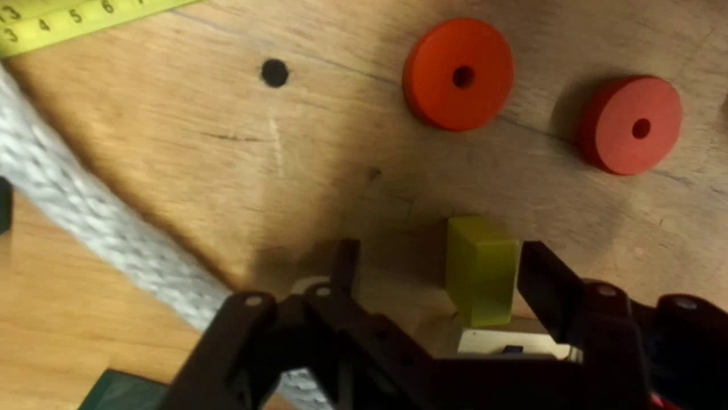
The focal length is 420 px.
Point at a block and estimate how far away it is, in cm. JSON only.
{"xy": [481, 261], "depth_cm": 13.3}
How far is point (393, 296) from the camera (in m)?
0.164
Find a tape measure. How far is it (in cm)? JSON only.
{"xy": [38, 21], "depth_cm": 12.3}
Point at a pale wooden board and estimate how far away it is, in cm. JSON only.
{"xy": [239, 160], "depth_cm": 14.2}
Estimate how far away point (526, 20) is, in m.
0.140
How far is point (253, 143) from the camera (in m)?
0.141
